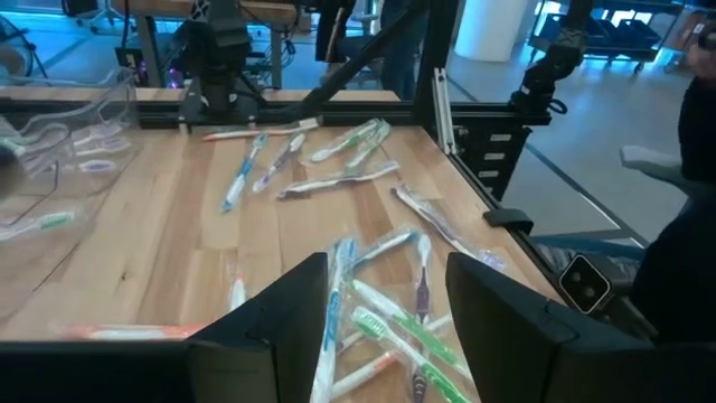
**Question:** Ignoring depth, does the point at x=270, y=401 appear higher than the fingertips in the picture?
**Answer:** No.

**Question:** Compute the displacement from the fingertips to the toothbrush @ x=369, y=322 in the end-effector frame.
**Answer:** 0 cm to the left, 13 cm down and 14 cm forward from the fingertips.

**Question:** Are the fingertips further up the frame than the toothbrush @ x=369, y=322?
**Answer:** Yes.

